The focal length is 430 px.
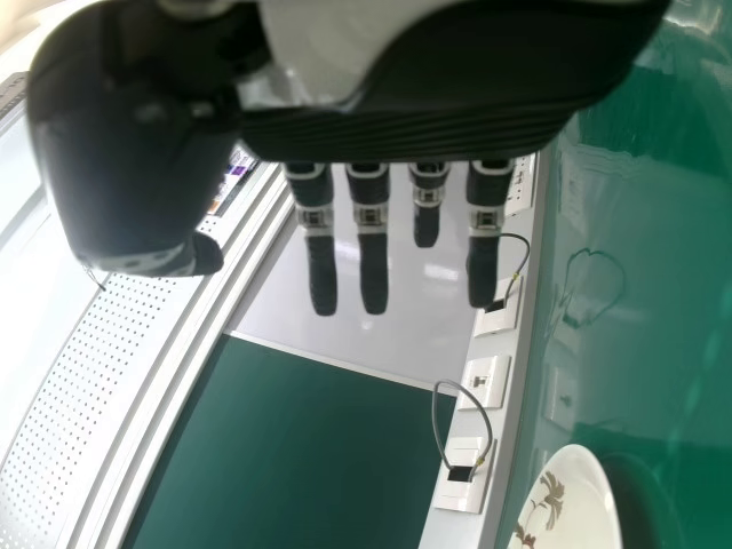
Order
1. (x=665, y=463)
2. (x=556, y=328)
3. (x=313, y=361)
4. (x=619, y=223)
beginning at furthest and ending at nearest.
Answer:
(x=313, y=361) > (x=556, y=328) > (x=619, y=223) > (x=665, y=463)

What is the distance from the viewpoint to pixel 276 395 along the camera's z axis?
670mm

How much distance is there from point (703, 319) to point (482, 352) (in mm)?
544

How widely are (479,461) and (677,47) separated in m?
0.503

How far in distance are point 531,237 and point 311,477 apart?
0.524 meters

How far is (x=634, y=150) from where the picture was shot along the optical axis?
29.3 cm

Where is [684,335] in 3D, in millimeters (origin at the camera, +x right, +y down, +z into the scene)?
(132, 27, 167)

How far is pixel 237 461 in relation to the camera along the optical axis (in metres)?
0.596

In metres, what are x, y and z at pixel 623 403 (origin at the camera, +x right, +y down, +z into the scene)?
(0.134, 0.074, 0.222)

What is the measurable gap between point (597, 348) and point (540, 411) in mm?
179

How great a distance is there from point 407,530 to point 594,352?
393 mm

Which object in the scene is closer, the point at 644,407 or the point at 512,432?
the point at 644,407

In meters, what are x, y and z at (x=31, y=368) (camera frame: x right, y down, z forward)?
(-0.705, 0.185, 0.660)

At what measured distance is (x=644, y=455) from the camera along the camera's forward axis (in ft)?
0.573

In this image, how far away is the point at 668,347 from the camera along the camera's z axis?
0.181 m

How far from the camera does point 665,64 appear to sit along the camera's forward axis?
0.764ft

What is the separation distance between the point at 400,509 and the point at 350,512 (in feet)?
0.233

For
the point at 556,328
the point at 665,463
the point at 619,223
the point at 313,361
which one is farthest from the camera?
the point at 313,361

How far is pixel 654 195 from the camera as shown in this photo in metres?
0.238

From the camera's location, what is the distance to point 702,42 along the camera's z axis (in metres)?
0.172

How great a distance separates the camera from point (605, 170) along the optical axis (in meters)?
0.374

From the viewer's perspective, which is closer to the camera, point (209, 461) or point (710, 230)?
point (710, 230)

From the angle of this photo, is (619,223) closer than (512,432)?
Yes
